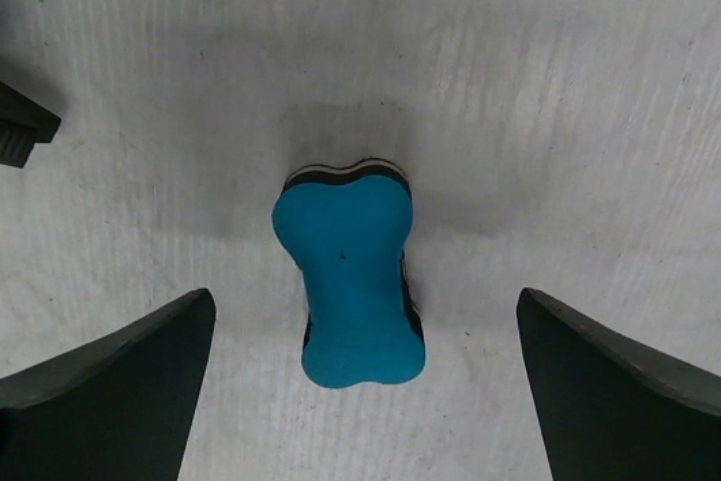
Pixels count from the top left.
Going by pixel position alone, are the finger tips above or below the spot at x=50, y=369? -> The finger tips appear above the spot at x=50, y=369 in the image.
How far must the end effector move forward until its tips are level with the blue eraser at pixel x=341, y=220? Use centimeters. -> Estimated 1.9 cm.
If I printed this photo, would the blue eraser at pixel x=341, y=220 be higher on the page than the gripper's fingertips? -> Yes.
